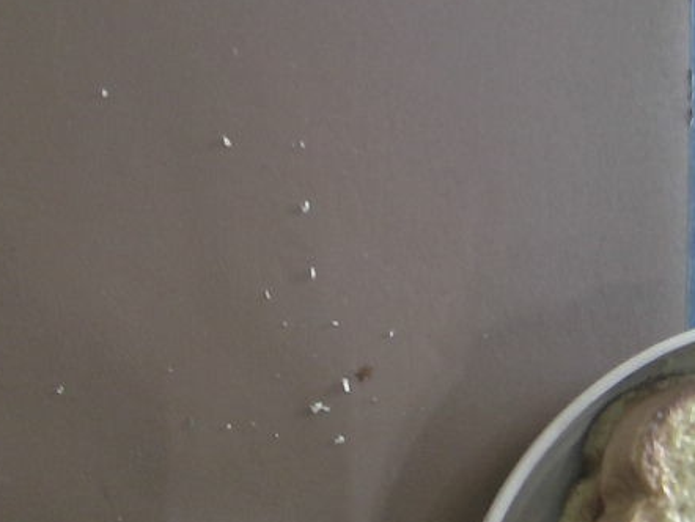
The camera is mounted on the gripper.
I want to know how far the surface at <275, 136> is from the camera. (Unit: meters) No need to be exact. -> 0.21 meters
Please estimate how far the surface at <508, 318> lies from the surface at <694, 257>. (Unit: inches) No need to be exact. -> 3 inches
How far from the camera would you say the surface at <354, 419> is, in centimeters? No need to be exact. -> 21 centimeters
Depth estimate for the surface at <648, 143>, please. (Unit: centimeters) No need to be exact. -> 23 centimeters
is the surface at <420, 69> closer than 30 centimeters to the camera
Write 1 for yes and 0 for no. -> 1
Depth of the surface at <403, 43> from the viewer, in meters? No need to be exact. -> 0.22 meters
